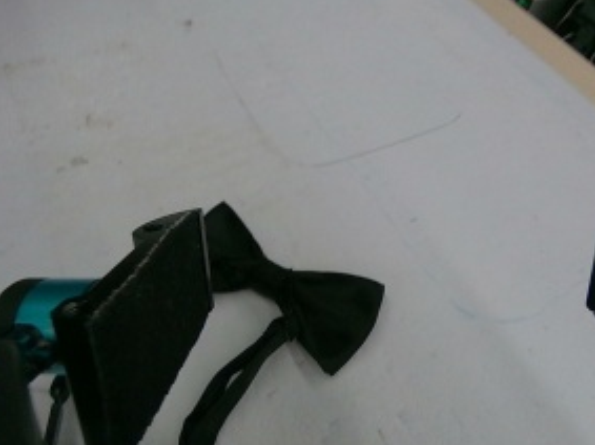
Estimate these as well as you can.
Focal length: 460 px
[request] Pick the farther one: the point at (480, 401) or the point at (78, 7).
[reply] The point at (78, 7).
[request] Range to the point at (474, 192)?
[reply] 0.266 m.
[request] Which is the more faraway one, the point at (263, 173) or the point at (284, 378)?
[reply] The point at (263, 173).
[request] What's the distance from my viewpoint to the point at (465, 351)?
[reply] 0.209 m.
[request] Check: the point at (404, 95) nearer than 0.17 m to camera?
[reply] No.
